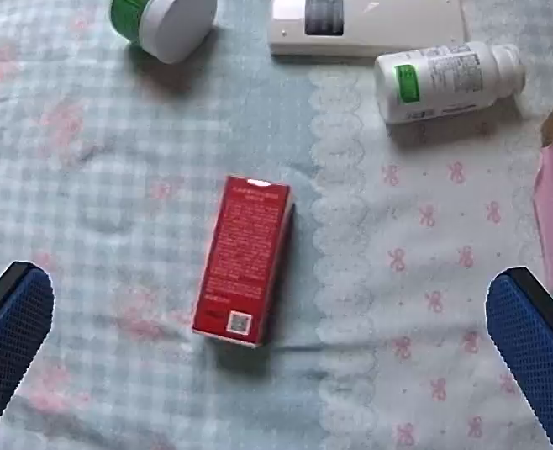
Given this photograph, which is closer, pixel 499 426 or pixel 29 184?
pixel 499 426

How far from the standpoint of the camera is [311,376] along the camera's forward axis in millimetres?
338

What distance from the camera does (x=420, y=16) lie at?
366 millimetres

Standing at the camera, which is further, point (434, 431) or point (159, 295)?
point (159, 295)

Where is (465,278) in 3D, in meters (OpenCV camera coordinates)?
(0.129, 0.041, 0.341)

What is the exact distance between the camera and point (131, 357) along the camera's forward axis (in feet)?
1.14

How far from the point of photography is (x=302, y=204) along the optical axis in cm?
36.5

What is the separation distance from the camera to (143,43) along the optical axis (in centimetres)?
35.8

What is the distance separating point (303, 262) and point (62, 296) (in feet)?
0.58

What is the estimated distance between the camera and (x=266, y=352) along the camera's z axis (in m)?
0.34

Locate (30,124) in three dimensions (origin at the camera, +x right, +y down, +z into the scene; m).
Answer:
(-0.204, -0.076, 0.390)

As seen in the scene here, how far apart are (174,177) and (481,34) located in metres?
0.27

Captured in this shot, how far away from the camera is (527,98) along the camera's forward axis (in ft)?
1.19

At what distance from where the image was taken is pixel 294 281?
353mm

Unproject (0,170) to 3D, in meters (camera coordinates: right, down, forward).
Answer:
(-0.228, -0.037, 0.385)

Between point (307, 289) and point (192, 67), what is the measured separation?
0.629 feet

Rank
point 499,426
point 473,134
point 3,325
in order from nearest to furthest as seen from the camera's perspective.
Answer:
point 3,325 → point 499,426 → point 473,134

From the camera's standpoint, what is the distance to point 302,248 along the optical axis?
358 millimetres

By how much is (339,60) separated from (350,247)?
0.14 metres

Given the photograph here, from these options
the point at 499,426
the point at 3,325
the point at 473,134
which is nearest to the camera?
the point at 3,325

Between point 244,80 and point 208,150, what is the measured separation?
62 millimetres

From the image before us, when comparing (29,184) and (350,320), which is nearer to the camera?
(350,320)
